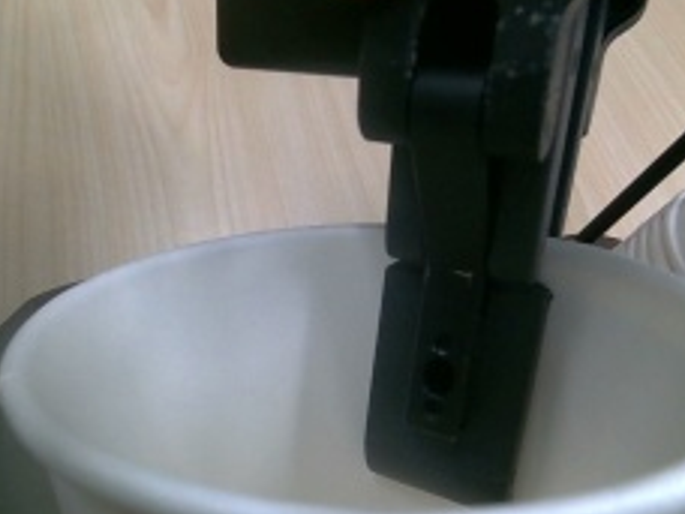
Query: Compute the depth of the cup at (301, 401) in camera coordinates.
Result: 0.108 meters.
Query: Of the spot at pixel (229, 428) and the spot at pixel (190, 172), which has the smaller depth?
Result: The spot at pixel (229, 428).
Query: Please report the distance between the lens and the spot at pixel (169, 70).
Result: 0.282 meters.
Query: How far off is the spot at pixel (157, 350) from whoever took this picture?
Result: 0.092 meters.
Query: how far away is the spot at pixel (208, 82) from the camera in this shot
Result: 0.285 meters.
